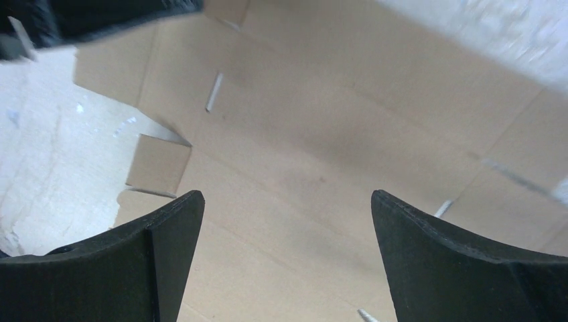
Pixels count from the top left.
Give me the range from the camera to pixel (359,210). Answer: 20.5 centimetres
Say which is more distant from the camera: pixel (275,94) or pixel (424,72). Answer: Pixel (275,94)
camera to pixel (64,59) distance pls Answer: 23.9 centimetres
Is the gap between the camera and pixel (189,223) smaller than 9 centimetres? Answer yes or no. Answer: No
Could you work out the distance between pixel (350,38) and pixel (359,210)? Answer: 11.3 centimetres
